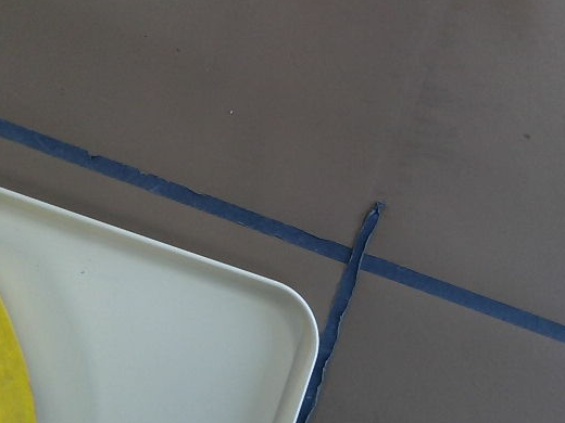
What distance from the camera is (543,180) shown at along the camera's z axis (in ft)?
1.027

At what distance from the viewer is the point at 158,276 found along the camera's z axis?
290 millimetres

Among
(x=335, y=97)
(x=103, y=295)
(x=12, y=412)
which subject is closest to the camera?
(x=12, y=412)

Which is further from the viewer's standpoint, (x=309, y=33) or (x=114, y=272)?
(x=309, y=33)

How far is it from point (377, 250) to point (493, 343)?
0.090 meters

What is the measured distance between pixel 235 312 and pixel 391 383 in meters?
0.100

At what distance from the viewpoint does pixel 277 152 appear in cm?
30.6

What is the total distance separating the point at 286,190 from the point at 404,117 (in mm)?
87

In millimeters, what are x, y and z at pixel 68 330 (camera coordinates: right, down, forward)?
(-119, 66, 284)

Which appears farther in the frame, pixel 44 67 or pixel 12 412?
pixel 44 67

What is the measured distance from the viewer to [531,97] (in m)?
0.320

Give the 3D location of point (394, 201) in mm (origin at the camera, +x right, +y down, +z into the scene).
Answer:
(69, -6, 306)

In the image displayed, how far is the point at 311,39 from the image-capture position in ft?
1.040

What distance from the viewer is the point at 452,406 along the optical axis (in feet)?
0.957

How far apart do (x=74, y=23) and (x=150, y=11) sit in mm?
45

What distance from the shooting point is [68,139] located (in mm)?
300

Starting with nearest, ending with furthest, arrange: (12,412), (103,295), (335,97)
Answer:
(12,412) → (103,295) → (335,97)

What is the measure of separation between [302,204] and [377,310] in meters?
0.077

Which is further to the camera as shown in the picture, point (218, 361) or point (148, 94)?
point (148, 94)

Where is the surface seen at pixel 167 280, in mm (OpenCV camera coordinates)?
(-65, 39, 290)

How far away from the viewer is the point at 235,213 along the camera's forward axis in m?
0.300

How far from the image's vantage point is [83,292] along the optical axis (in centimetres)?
28.7

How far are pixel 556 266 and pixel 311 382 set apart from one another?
6.58 inches
